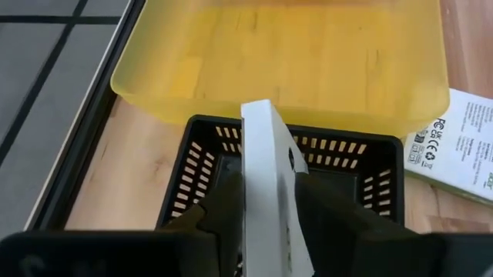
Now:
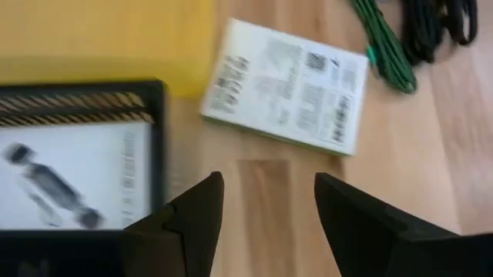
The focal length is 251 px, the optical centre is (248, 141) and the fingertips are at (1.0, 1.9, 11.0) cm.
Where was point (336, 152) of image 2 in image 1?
out of view
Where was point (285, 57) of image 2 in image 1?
[488, 119]
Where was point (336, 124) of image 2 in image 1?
out of view
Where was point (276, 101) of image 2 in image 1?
[481, 163]
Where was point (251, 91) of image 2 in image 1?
[450, 150]
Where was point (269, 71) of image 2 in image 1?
[471, 133]
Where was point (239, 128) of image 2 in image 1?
[435, 184]
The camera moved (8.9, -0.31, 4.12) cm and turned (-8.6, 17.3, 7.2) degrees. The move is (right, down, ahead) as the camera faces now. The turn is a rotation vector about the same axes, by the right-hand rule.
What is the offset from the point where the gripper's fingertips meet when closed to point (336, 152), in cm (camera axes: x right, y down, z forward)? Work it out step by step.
Match in image 1: out of view, so can't triangulate
Depth ≈ 18.5 cm
Right of the camera = (x - centre x) · depth / focal length = (336 - 248) · 18.5 / 251 = 6.5 cm
Down from the camera = (y - centre y) · depth / focal length = (152 - 141) · 18.5 / 251 = 0.8 cm
Offset = (right, down, depth) - fingertips = (6.5, 0.8, 18.5) - (1.0, 1.9, 11.0) = (5.5, -1.1, 7.5) cm
Would closing now pinch that exact spot? no
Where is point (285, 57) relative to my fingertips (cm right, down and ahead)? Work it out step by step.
Match in image 1: (488, 119)
Lens distortion: small
With the camera's turn undone = (488, 119) rotated by (8.6, -17.3, -7.2) degrees = (372, 67)
Disparity in x = 372 - 285 = 87 px
Pixels from centre = 372 - 248 = 124 px
Depth = (focal length · move right - pixels from centre · move ahead) / disparity = (251 · 8.9 - 124 · 4.12) / 87 = (2233.9 - 510.88) / 87 = 1723.02 / 87 = 19.8 cm
Right of the camera = (x - centre x) · depth / focal length = (285 - 248) · 19.8 / 251 = 2.9 cm
Down from the camera = (y - centre y) · depth / focal length = (57 - 141) · 19.8 / 251 = -6.6 cm
Offset = (right, down, depth) - fingertips = (2.9, -6.6, 19.8) - (1.0, 1.9, 11.0) = (1.9, -8.5, 8.8) cm
Would closing now pinch that exact spot? no
